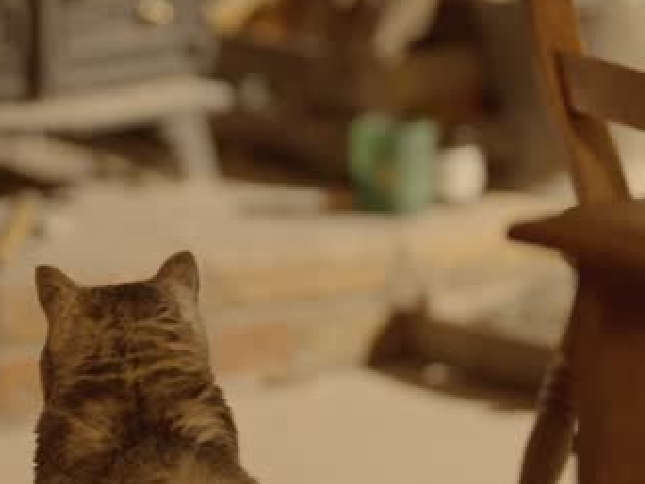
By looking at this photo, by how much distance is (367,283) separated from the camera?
3.65m

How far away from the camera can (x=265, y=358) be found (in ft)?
11.7

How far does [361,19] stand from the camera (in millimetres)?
3975

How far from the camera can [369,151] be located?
3.77 metres

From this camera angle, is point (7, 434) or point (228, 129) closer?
point (7, 434)

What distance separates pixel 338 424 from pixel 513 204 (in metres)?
0.61

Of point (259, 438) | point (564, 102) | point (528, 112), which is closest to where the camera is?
point (564, 102)

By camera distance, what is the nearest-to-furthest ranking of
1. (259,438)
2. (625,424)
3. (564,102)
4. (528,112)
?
(625,424)
(564,102)
(259,438)
(528,112)

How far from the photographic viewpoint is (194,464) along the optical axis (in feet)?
6.51

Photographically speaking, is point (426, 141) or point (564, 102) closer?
point (564, 102)

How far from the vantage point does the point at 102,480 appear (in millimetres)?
1988

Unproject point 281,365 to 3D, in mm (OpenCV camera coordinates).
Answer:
(-58, 174, 3577)

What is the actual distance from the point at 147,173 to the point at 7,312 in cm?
73

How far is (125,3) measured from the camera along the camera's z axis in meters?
3.65

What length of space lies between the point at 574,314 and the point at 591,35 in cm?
154

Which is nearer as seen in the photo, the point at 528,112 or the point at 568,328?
the point at 568,328

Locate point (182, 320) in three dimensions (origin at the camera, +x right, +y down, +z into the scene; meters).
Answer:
(-0.11, 0.06, 2.06)

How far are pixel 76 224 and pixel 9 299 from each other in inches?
13.9

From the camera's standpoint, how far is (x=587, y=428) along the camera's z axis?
1735 millimetres

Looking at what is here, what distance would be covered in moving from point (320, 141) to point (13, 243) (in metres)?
0.76

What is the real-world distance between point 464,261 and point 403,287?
0.38 ft

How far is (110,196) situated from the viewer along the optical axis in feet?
12.5

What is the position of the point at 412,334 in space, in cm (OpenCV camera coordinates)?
(13, 13, 370)
